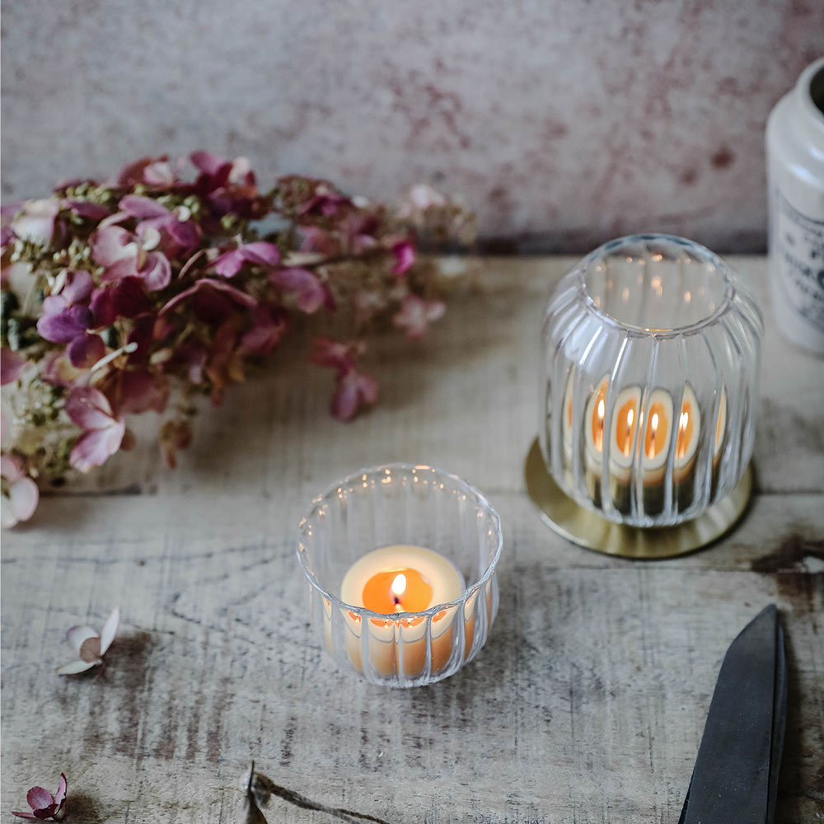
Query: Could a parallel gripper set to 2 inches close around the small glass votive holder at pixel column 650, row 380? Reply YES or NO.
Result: NO.
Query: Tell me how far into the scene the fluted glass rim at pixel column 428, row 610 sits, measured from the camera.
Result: ~15.3 inches.
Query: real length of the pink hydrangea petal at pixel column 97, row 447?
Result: ~0.8 inches.
